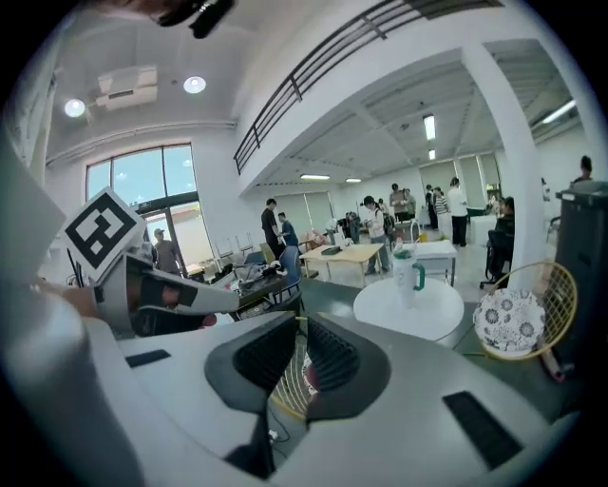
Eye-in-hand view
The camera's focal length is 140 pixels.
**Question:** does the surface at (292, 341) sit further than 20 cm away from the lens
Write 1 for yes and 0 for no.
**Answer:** 0

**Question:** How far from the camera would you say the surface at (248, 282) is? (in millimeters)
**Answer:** 1142 mm

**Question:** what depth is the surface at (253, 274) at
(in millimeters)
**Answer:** 1326 mm

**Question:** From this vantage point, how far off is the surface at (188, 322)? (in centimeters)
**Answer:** 11.9 cm

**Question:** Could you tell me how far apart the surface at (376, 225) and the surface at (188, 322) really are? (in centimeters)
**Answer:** 264.6 cm

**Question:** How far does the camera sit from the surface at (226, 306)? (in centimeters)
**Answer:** 13.3 cm

